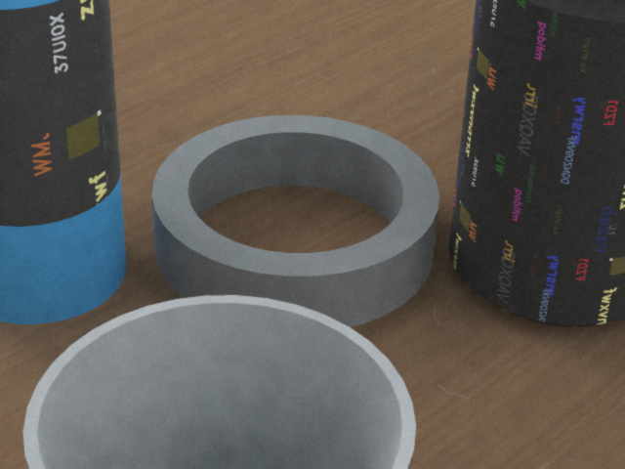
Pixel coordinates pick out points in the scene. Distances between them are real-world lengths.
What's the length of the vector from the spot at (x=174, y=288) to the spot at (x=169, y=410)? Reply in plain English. That's roughly 13.0 centimeters.
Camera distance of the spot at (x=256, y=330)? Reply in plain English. Its depth is about 33.0 centimeters.
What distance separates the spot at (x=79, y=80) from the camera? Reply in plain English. Roughly 40.6 centimeters.
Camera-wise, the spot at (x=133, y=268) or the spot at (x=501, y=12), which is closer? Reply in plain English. the spot at (x=501, y=12)
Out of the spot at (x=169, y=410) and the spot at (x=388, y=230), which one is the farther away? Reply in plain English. The spot at (x=388, y=230) is more distant.
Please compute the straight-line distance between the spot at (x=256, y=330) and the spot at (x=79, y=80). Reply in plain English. It's about 11.8 centimeters.
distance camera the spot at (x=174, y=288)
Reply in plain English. 46.4 centimeters or so.
